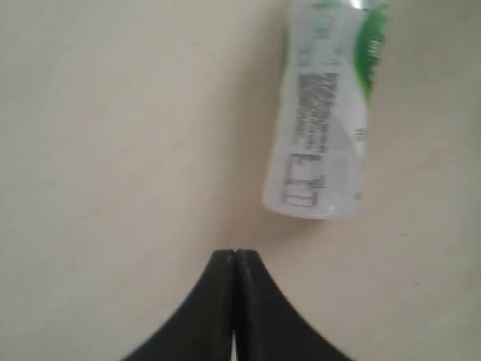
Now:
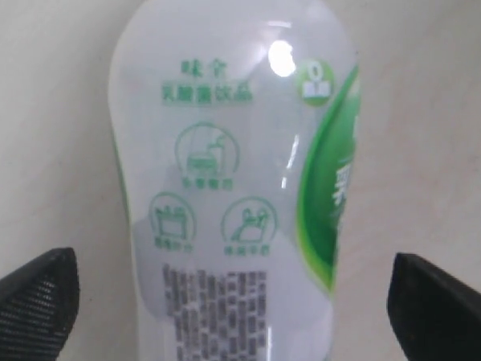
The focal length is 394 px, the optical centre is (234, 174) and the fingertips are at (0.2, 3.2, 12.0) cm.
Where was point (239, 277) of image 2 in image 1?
[327, 75]
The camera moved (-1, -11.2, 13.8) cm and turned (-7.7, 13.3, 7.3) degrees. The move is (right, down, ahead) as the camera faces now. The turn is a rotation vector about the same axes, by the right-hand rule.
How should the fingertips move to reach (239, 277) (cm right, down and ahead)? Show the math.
Match in image 1: (327, 75)
Lens distortion: small
Corrected for the turn = (327, 75) rotated by (7.7, -13.3, -7.3) degrees = (219, 14)
Shift in y = 14 − 277 = -263 px
Pixels from centre = 14 − 174 = -160 px
Depth = (focal length × move down − pixels from centre × move ahead) ÷ shift = (394 × (-11.2) − (-160) × 13.8) ÷ (-263) = (-4412.8 − (-2208)) ÷ (-263) = -2204.8 ÷ (-263) = 8.4 cm
Right of the camera = (x − centre x) × depth ÷ focal length = (239 − 234) × 8.4 ÷ 394 = 0.1 cm
Down from the camera = (y − centre y) × depth ÷ focal length = (277 − 174) × 8.4 ÷ 394 = 2.2 cm
Offset = (right, down, depth) − fingertips = (0.1, 2.2, 8.4) − (0.2, 3.2, 12.0) = (-0.1, -1.0, -3.6) cm
Between the fingers? no
